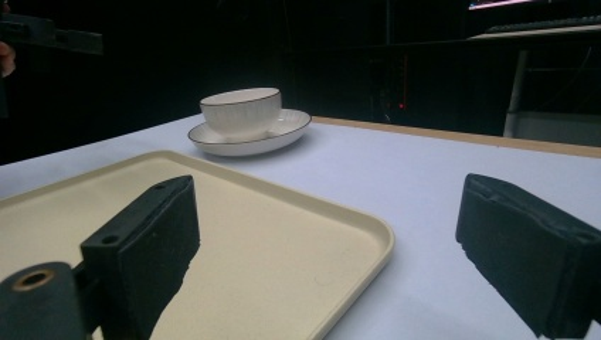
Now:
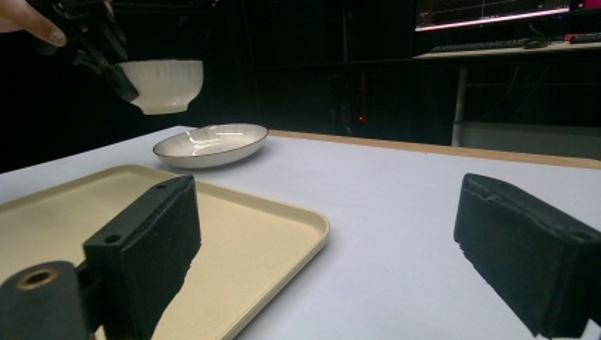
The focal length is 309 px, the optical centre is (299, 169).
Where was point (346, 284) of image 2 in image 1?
[419, 315]
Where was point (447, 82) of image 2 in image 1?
[502, 67]
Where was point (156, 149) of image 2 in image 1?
[191, 135]
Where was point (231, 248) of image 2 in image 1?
[272, 255]
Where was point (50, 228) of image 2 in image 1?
[81, 217]
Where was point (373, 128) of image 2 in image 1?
[414, 116]
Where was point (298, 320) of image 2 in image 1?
out of view
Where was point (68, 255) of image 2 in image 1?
hidden
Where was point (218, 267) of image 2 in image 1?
[258, 278]
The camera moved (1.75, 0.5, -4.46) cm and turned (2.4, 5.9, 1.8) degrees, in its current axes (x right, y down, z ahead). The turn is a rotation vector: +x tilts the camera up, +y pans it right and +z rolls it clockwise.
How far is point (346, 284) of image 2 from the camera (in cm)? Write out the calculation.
In image 1: (419, 315)
Lens distortion: small
Without the rotation = (419, 315) rotated by (-2.4, -5.9, -1.8) degrees = (390, 322)
Parallax in x = 390 - 346 = 44 px
Pixels from centre = 390 - 299 = 91 px
Depth = (focal length * move right - pixels from centre * move ahead) / parallax = (309 * 1.75 - 91 * (-4.46)) / 44 = (540.75 - (-405.86)) / 44 = 946.61 / 44 = 21.5 cm
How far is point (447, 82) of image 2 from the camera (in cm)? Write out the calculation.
In image 1: (502, 67)
Lens distortion: small
Without the rotation = (502, 67) rotated by (-2.4, -5.9, -1.8) degrees = (454, 81)
Parallax in x = 454 - 447 = 7 px, too small to triangulate
Depth by eye ~ 160.0 cm
